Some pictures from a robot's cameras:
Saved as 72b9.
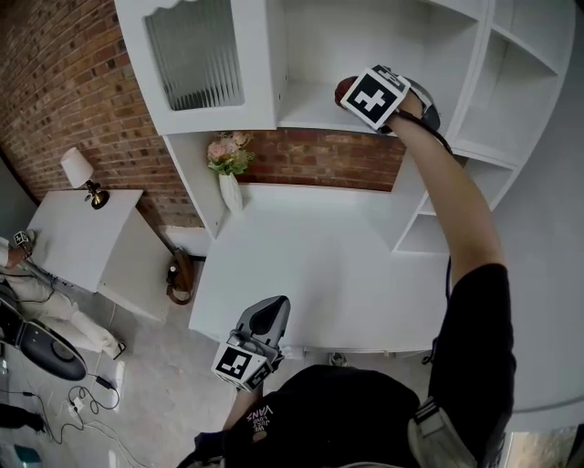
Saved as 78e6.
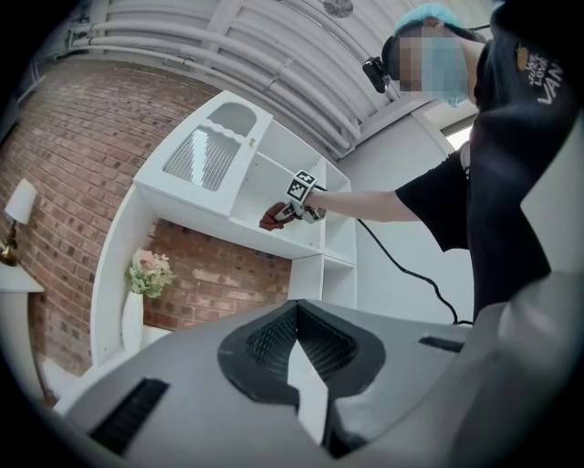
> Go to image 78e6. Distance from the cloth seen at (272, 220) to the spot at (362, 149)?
Roughly 160.8 centimetres.
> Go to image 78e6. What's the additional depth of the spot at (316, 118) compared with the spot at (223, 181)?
Estimated 68.5 centimetres.
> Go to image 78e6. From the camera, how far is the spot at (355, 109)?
Close to 121.8 centimetres.
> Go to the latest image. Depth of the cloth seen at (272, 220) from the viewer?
Roughly 50.7 centimetres from the viewpoint.
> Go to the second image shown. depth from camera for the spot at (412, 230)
79.9 centimetres or so.
